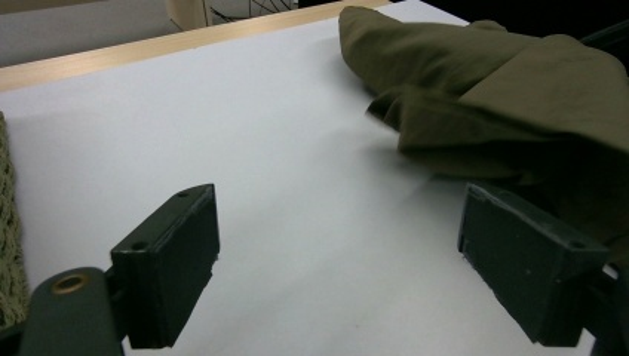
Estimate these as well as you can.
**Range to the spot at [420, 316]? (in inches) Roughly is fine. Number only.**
7

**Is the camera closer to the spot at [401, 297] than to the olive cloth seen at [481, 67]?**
Yep.

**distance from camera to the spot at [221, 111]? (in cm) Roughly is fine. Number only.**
31

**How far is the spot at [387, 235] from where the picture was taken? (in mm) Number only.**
226

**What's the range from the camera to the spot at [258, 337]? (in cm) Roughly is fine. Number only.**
18

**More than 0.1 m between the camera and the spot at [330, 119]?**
Yep.

